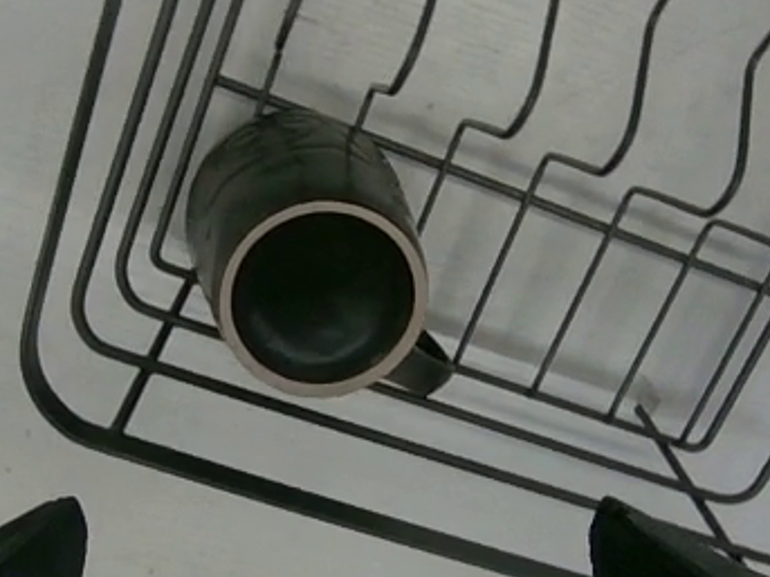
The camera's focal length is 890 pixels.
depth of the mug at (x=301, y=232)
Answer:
It's 20.4 cm away.
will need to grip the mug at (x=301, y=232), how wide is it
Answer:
I'd say 5.2 cm.
